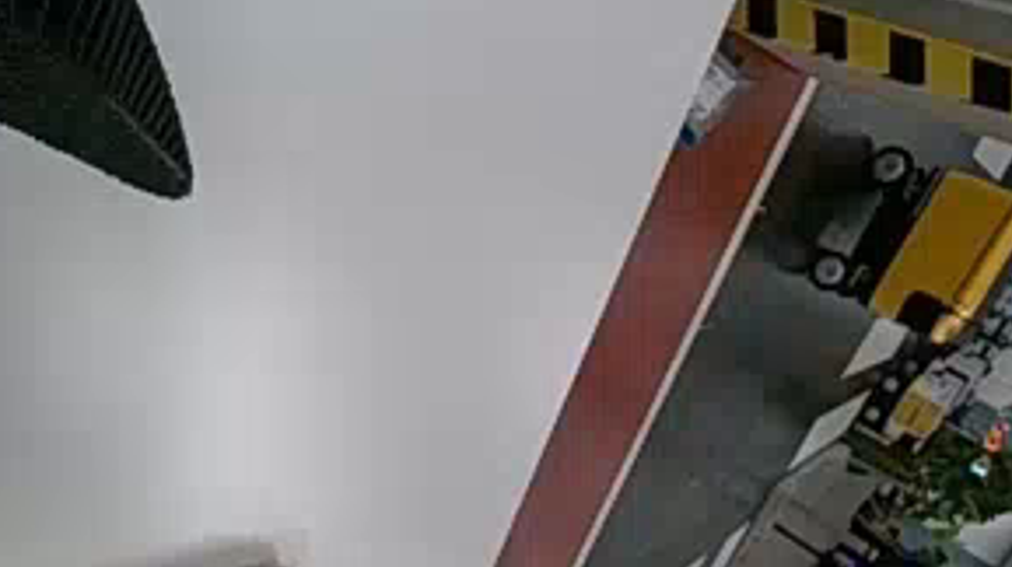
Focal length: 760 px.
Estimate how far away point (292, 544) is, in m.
0.413
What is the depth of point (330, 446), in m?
0.392
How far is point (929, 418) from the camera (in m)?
7.533
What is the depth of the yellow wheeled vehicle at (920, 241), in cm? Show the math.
Physical size ~ 70.4 cm
Endpoints: (884, 317), (954, 172)
Size in the image = sqrt((954 - 884)**2 + (317 - 172)**2) = 161 px
Distance = focal length * physical size / size in the image = 760 * 70.4 / 161 = 332.3 cm
